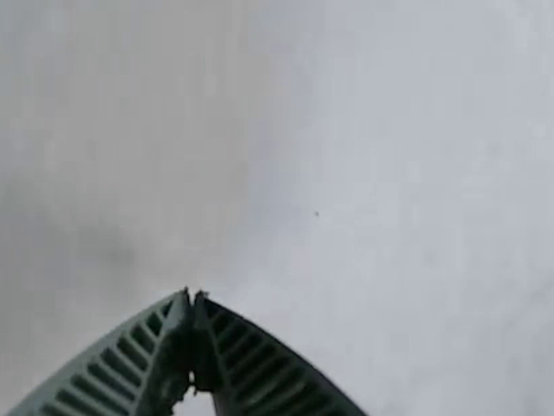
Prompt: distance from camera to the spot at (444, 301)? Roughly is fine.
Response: 13 cm

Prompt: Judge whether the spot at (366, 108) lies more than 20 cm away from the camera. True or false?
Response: False

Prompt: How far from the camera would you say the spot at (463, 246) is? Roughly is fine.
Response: 13 cm

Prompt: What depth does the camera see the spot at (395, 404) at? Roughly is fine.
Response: 14 cm

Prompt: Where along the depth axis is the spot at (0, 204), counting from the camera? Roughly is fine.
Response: 12 cm

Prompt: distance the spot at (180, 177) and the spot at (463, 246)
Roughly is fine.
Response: 6 cm

